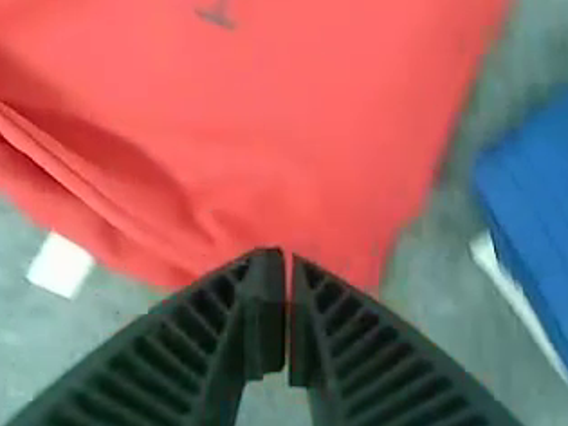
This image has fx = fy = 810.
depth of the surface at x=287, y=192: 27.4 centimetres
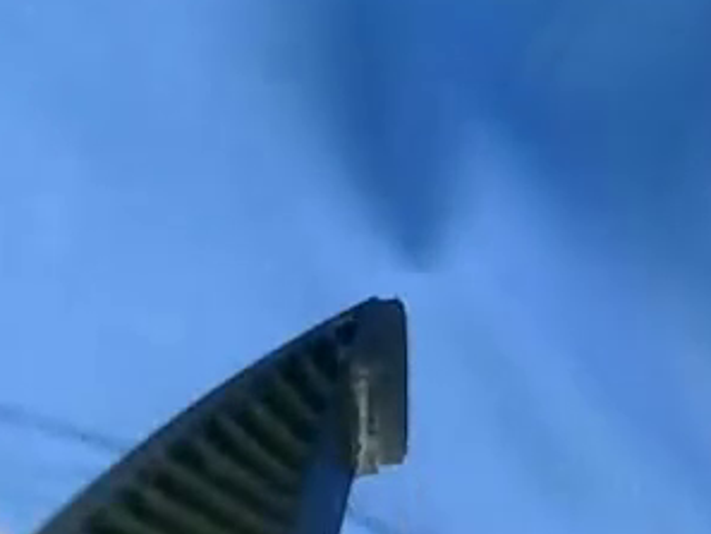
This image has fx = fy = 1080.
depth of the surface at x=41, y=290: 16.9 centimetres
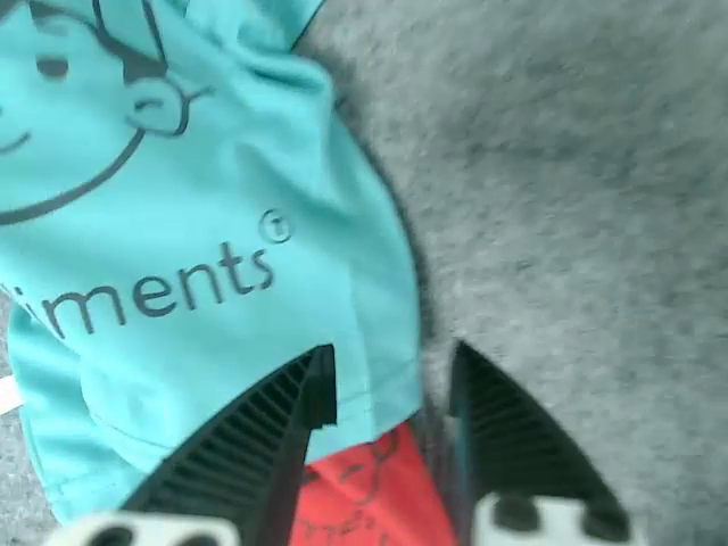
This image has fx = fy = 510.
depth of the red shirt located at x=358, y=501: 18.6 centimetres
